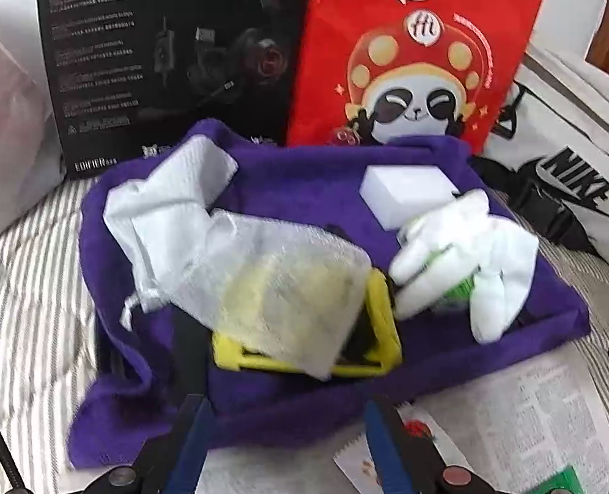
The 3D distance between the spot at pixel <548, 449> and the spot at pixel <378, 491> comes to 5.2 inches.
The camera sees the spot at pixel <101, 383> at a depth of 5.7 inches.
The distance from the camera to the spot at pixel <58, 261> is 9.4 inches.
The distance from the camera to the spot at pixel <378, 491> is 6.4 inches.
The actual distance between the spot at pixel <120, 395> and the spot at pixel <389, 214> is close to 9.1 inches.
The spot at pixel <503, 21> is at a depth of 11.2 inches.
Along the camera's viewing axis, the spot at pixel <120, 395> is 5.8 inches out.
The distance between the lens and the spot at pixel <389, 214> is 11.6 inches.
